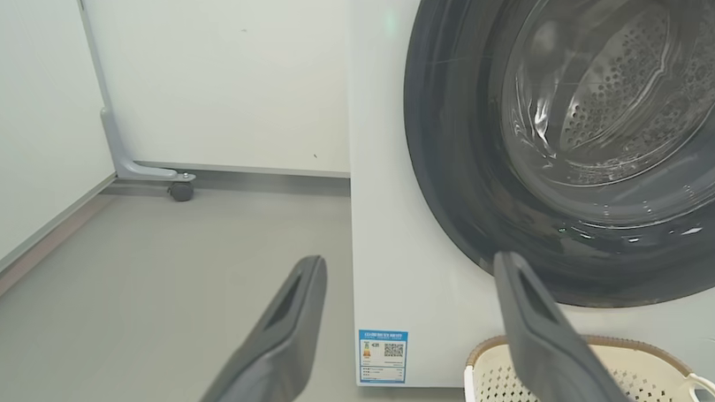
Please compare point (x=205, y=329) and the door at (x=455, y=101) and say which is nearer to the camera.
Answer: the door at (x=455, y=101)
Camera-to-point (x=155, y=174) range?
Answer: 46 inches
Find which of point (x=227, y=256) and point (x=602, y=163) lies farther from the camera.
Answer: point (x=227, y=256)
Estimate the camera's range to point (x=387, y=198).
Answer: 19 inches
